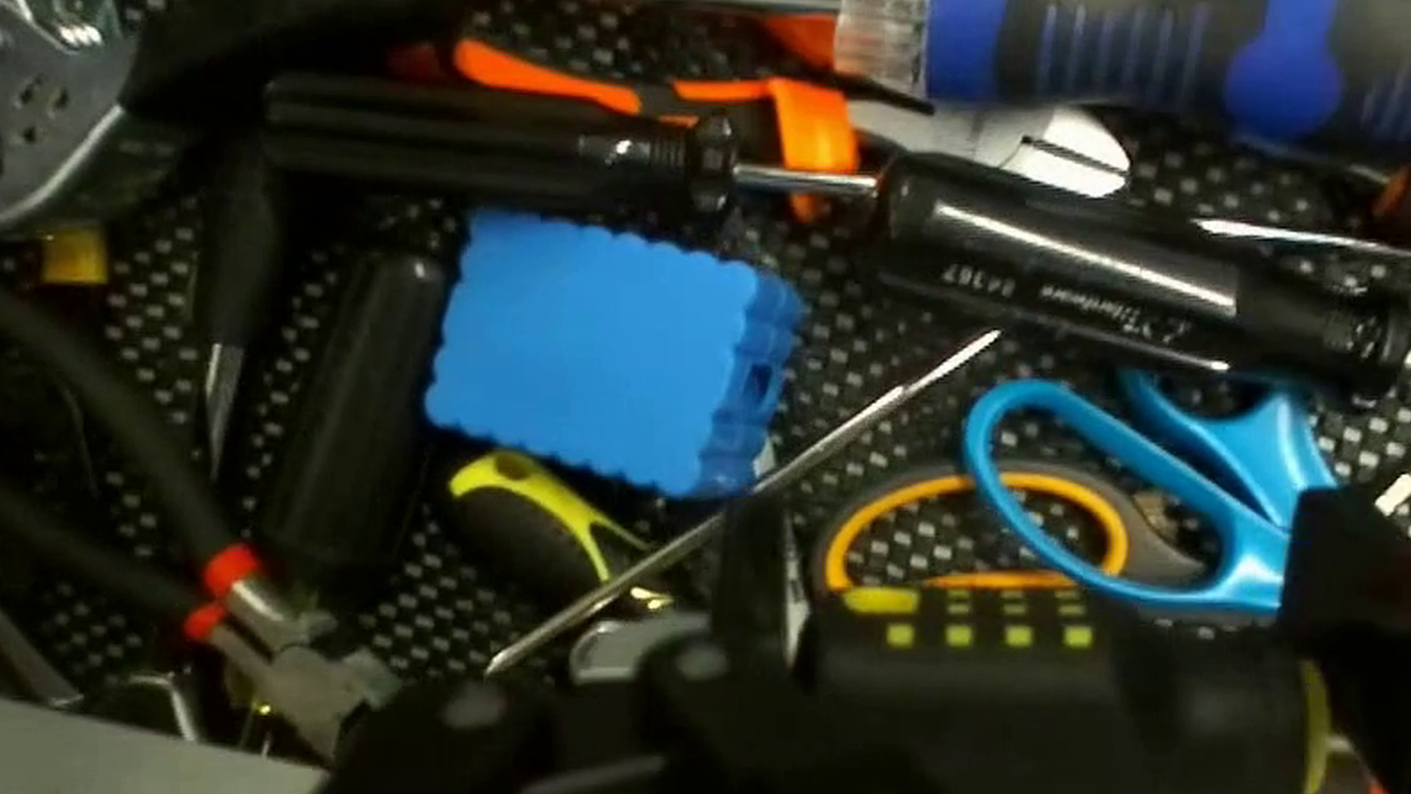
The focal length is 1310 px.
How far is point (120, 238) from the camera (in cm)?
32.4
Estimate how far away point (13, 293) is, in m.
0.31
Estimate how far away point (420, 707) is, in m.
0.12
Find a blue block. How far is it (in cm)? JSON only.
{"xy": [619, 336], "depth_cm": 27.9}
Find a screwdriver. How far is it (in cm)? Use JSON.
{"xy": [1404, 56], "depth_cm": 23.5}
